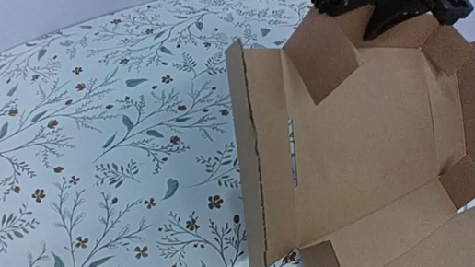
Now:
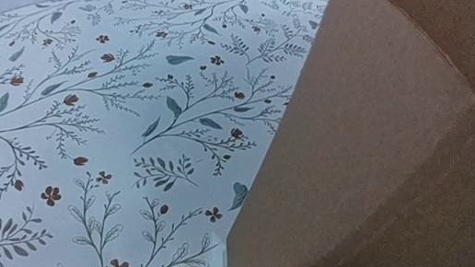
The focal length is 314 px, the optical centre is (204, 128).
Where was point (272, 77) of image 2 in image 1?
[214, 88]
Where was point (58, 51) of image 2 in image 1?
[43, 84]
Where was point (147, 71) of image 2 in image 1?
[110, 95]
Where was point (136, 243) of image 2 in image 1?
[94, 225]
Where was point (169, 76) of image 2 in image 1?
[127, 98]
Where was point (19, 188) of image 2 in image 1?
[17, 191]
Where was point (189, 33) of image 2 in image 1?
[147, 57]
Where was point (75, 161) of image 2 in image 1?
[55, 170]
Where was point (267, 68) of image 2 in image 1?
[210, 80]
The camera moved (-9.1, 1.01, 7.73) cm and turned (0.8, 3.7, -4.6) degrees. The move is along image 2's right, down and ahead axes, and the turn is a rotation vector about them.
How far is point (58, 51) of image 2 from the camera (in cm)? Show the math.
Match in image 1: (43, 84)
Lens distortion: too large to triangulate
Estimated depth ≈ 33.6 cm
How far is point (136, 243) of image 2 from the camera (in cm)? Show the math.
Match in image 1: (94, 225)
Lens distortion: too large to triangulate
Estimated depth ≈ 21.3 cm
